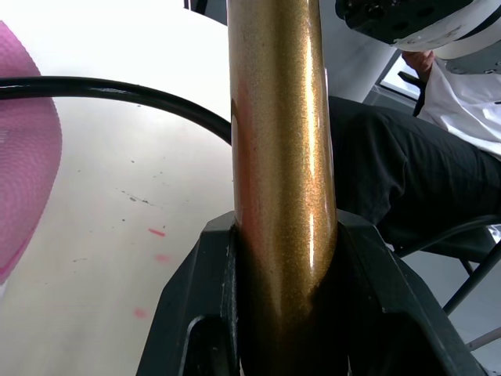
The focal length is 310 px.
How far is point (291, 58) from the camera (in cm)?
7.2
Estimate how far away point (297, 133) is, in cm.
7.0
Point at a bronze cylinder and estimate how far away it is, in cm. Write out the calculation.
Position in the image: (280, 131)
Edge pixels: (234, 188), (333, 185)
Size in the image = sqrt((333 - 234)**2 + (188 - 185)**2) = 99 px
Real size ~ 2.4 cm
Distance = focal length * real size / size in the image = 310 * 2.4 / 99 = 7.5 cm
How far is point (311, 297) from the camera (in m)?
0.065
